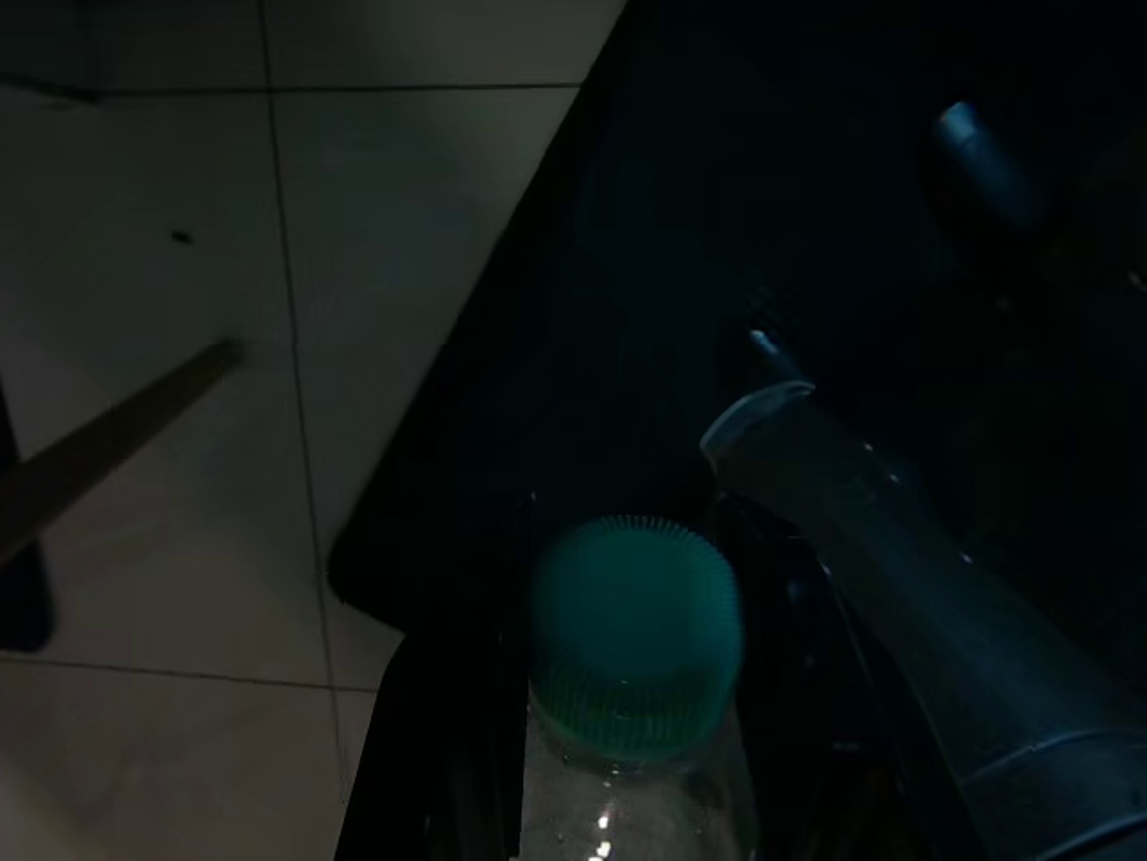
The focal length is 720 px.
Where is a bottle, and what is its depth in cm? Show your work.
Pixel: (667, 671)
Edges: (531, 688), (732, 688)
Span in pixels = 732 − 531 = 201 px
True span ≈ 2.3 cm
Distance from the camera = focal length × true span / span in pixels = 720 × 2.3 / 201 = 8.2 cm
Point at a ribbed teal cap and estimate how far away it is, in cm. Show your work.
Pixel: (635, 610)
Edges: (636, 517), (636, 761)
Span in pixels = 761 − 517 = 244 px
True span ≈ 2.9 cm
Distance from the camera = focal length × true span / span in pixels = 720 × 2.9 / 244 = 8.6 cm
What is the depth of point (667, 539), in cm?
9.2
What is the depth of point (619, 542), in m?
0.091
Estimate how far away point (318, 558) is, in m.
0.734
